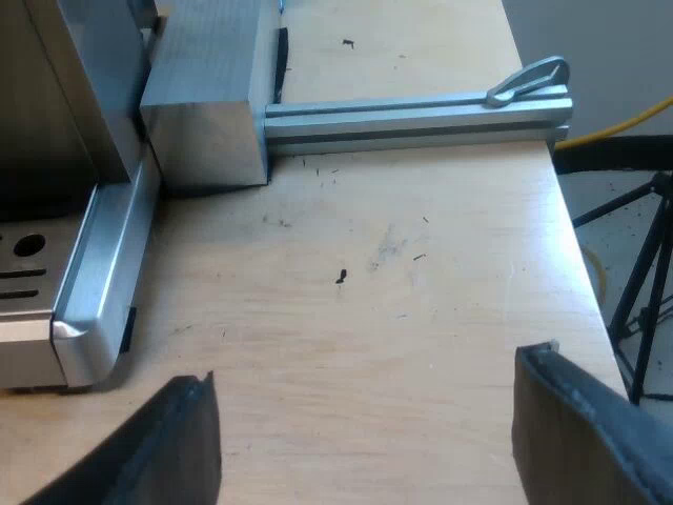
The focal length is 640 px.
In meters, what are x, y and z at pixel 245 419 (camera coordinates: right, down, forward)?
(-0.058, 0.089, 0.371)

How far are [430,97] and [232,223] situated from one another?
19.0 centimetres

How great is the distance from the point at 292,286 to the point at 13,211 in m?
0.186

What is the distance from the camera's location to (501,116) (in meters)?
0.503

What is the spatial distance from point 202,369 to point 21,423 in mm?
107

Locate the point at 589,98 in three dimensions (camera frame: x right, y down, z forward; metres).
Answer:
(0.531, -0.362, 1.414)

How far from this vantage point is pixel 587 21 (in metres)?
1.287

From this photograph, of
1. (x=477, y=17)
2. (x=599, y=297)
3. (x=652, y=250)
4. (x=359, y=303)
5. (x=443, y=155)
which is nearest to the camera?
(x=359, y=303)

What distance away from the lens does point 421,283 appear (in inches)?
16.86

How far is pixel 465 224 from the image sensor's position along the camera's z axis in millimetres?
462

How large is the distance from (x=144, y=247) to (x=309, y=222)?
0.386ft

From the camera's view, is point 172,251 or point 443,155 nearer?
point 172,251

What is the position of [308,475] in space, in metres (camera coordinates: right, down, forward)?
(-0.020, 0.113, 0.346)

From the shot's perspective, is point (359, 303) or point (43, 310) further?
point (359, 303)

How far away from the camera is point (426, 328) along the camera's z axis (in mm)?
404

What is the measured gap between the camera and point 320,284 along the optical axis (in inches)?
17.11

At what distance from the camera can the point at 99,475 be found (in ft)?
0.269

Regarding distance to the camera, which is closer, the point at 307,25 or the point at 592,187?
the point at 307,25

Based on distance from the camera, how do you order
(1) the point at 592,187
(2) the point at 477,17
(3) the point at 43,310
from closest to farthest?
(3) the point at 43,310
(2) the point at 477,17
(1) the point at 592,187

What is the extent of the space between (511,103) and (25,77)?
0.342m

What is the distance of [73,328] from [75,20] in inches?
7.01

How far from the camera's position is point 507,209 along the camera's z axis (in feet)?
1.538

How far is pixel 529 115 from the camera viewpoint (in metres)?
0.503
